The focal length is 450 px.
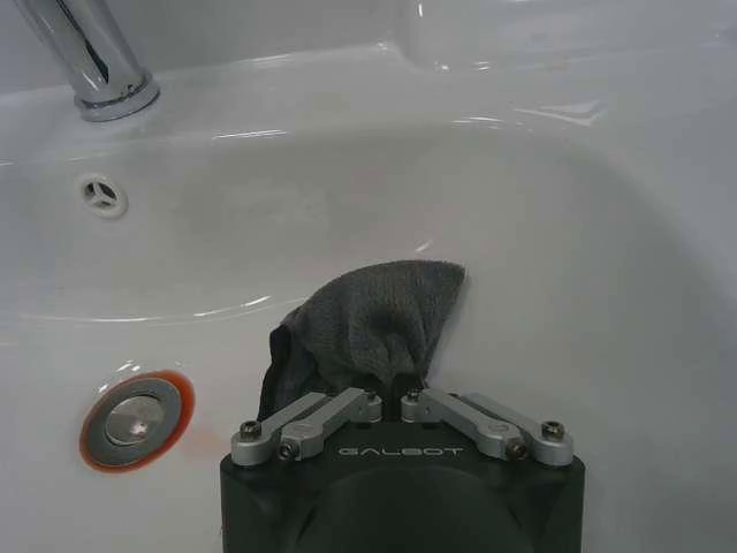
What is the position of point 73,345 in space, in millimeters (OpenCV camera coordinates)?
(-201, 47, 309)

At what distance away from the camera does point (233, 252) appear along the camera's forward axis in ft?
0.941

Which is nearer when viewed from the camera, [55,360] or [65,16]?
[65,16]

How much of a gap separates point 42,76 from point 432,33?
272 millimetres

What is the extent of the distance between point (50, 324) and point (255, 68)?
8.99 inches

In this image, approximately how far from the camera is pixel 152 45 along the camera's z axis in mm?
296

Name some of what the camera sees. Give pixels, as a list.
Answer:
- towel (374, 324)

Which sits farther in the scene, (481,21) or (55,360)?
(55,360)

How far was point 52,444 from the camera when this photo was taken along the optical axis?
0.275 metres

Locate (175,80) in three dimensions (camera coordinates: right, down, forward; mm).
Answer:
(-125, -133, 299)

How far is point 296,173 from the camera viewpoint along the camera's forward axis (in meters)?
0.251

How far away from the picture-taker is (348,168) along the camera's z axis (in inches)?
9.67

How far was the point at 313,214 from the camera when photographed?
0.875 ft

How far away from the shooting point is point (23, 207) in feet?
0.901

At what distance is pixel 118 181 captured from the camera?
0.263 m

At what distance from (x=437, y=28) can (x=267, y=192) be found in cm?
13.8

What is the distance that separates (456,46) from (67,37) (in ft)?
0.713
